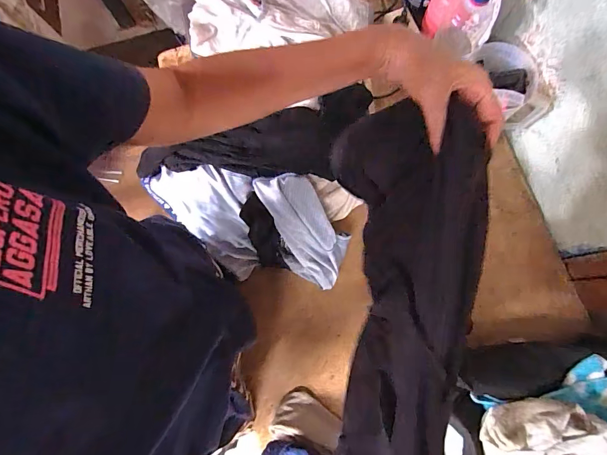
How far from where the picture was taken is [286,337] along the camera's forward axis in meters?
0.713

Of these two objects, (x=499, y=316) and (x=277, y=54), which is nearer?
(x=277, y=54)

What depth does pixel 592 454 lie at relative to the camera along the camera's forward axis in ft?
1.778

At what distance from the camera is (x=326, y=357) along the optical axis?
69.9cm

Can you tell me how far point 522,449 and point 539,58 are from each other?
0.624 m

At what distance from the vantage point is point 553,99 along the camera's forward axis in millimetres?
622

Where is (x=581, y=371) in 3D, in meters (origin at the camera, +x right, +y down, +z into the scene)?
(0.460, 0.238, 0.611)

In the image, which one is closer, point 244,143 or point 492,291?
point 244,143

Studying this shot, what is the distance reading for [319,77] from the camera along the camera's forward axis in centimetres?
35.0

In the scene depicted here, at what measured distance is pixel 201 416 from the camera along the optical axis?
0.326 metres

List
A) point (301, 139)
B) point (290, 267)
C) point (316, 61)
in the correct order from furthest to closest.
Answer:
point (290, 267), point (301, 139), point (316, 61)

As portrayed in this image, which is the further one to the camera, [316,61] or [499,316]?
[499,316]

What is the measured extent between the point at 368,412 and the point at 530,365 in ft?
1.026

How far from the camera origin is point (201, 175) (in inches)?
24.67

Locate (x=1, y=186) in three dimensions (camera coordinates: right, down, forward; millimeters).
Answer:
(-157, -21, 192)

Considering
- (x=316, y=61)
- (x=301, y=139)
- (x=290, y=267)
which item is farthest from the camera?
(x=290, y=267)

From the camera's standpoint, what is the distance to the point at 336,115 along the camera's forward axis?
59.5cm

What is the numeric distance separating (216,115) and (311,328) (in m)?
0.479

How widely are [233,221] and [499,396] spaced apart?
52.7 centimetres

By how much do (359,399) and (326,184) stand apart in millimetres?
340

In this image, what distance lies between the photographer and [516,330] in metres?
0.682

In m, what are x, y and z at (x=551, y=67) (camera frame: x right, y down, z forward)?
(0.410, -0.265, 0.609)

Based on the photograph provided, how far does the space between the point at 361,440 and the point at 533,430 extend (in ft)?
0.891
